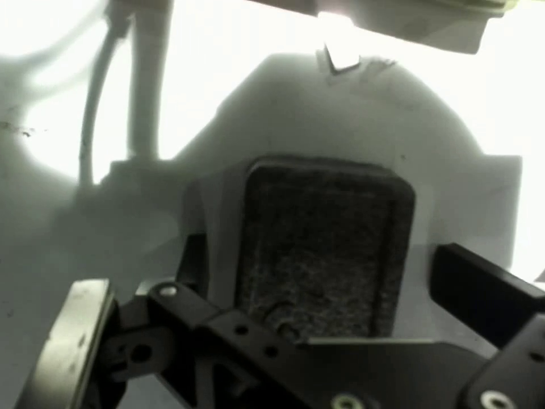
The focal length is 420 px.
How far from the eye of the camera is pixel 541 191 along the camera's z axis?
0.142 metres

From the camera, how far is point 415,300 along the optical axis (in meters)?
0.159

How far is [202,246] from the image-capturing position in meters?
0.144

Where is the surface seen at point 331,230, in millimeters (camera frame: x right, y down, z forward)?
(20, 9, 145)

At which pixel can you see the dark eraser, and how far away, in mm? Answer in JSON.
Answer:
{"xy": [323, 249], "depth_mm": 146}

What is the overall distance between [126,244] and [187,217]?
2.8cm

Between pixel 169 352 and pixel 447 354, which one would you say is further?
pixel 169 352

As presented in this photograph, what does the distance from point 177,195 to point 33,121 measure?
6.3cm

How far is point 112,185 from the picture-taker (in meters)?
0.159

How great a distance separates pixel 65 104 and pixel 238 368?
12.2cm

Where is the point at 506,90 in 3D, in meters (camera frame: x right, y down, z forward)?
(0.075, -0.037, 0.138)

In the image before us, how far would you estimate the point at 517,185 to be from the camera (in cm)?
14.3

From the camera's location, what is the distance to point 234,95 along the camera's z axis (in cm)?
14.7

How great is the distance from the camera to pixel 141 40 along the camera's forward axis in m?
0.145

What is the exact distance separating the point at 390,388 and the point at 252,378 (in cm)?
2.8

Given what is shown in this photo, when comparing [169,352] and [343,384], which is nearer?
[343,384]

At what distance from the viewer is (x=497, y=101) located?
139mm

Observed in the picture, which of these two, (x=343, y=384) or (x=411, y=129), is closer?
(x=343, y=384)
